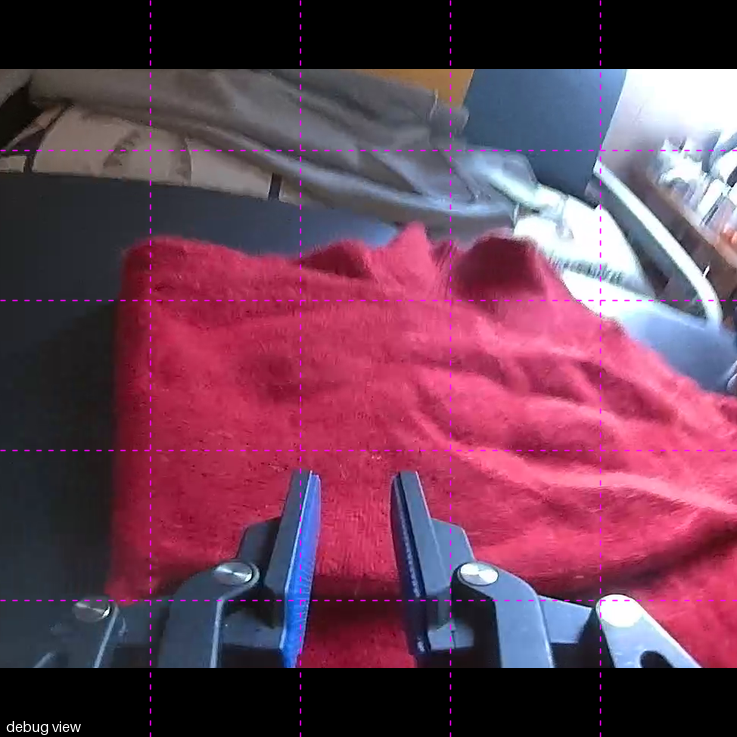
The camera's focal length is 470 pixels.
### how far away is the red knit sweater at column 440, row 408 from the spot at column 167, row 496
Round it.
around 12 centimetres

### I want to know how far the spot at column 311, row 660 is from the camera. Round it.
around 13 centimetres

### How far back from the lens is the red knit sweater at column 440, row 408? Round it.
around 21 centimetres

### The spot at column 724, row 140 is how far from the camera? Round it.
around 110 centimetres

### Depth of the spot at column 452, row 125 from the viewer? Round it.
around 73 centimetres

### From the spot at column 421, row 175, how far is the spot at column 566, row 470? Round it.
around 54 centimetres

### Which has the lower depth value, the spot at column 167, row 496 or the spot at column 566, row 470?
the spot at column 167, row 496

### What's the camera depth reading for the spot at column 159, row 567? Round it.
around 12 centimetres

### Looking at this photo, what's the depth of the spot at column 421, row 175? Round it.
around 64 centimetres

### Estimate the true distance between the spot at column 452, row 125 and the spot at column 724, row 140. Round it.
around 118 centimetres

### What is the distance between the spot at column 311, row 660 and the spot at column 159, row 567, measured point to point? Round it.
around 6 centimetres

